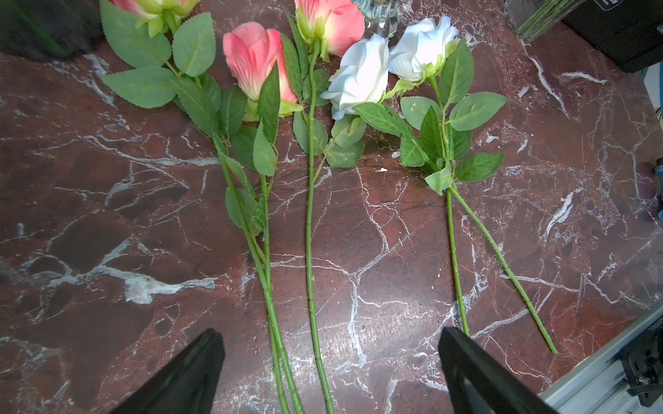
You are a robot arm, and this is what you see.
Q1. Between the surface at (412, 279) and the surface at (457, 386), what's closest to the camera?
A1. the surface at (457, 386)

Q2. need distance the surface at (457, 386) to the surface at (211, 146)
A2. 241 mm

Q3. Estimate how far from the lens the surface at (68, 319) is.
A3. 174 mm

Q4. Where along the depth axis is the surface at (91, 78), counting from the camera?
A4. 203 mm

